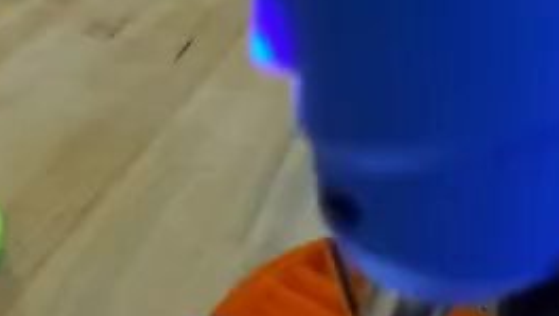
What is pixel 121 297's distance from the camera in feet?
1.29

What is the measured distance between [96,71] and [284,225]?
0.703ft

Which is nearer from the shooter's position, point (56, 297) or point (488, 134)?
point (488, 134)

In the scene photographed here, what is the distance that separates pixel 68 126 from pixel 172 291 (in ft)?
0.57

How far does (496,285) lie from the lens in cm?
8.7

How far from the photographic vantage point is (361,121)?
0.08 metres

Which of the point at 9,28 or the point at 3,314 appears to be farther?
the point at 9,28

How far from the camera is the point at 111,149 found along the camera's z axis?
0.52 m

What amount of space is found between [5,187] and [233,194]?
150mm

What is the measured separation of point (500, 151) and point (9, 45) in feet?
1.92

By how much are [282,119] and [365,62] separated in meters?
0.55

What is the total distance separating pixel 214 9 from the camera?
2.584ft

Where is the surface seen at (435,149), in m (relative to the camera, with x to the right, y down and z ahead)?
(0.014, -0.001, 0.077)

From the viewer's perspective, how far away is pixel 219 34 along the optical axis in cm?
73.3

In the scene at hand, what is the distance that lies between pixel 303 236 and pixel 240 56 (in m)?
0.26

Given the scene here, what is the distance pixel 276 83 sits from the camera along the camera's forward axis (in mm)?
675

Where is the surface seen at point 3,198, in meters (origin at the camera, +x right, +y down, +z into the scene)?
(-0.162, 0.023, 0.436)

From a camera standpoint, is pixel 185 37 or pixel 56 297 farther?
pixel 185 37

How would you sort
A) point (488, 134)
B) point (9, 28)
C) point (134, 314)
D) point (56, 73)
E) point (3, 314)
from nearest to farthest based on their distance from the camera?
point (488, 134) < point (3, 314) < point (134, 314) < point (56, 73) < point (9, 28)

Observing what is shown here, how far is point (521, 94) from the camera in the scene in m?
0.07

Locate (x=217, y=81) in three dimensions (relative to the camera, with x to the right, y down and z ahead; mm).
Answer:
(-53, -63, 648)

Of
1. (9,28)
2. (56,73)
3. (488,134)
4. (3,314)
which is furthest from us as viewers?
(9,28)

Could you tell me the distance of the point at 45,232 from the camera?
0.42 metres
